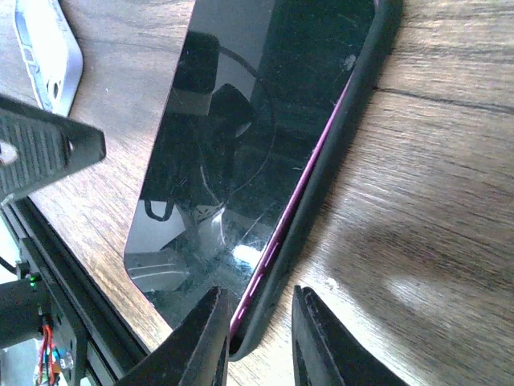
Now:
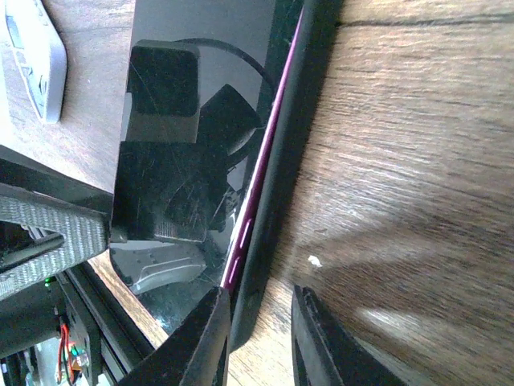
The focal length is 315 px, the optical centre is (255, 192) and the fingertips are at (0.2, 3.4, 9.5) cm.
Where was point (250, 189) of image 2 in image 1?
[282, 219]
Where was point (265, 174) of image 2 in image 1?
[297, 207]
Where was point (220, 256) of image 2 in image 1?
[245, 273]
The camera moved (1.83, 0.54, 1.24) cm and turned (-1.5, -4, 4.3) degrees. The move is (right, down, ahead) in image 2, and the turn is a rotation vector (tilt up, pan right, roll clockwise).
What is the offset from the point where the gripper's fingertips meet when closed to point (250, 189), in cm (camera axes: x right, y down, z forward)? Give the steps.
Match in image 1: (282, 219)
Lens distortion: small
Without the rotation = (282, 219) rotated by (1.5, 4, -4.3) degrees = (306, 208)
Shift in x = 306 − 250 = 56 px
Pixels from centre = 306 − 255 = 51 px
Depth = (focal length × move right − pixels from centre × move ahead) / shift = (315 × 1.83 − 51 × 1.24) / 56 = (576.45 − 63.24) / 56 = 513.21 / 56 = 9.2 cm
Right of the camera = (x − centre x) × depth / focal length = (250 − 255) × 9.2 / 315 = -0.1 cm
Down from the camera = (y − centre y) × depth / focal length = (189 − 192) × 9.2 / 315 = -0.1 cm
From the fingertips = (right, down, depth) − fingertips = (-0.1, -0.1, 9.2) − (0.2, 3.4, 9.5) = (-0.3, -3.5, -0.3) cm
Between the fingers? no
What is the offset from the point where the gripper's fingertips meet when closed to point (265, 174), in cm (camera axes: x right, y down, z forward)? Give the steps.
Match in image 1: (297, 207)
Lens distortion: small
Without the rotation = (297, 207) rotated by (1.5, 4, -4.3) degrees = (320, 195)
Shift in x = 320 − 265 = 55 px
Pixels from centre = 320 − 255 = 65 px
Depth = (focal length × move right − pixels from centre × move ahead) / shift = (315 × 1.83 − 65 × 1.24) / 55 = (576.45 − 80.6) / 55 = 495.85 / 55 = 9.0 cm
Right of the camera = (x − centre x) × depth / focal length = (265 − 255) × 9.0 / 315 = 0.3 cm
Down from the camera = (y − centre y) × depth / focal length = (174 − 192) × 9.0 / 315 = -0.5 cm
From the fingertips = (right, down, depth) − fingertips = (0.3, -0.5, 9.0) − (0.2, 3.4, 9.5) = (0.1, -3.9, -0.5) cm
Between the fingers? no
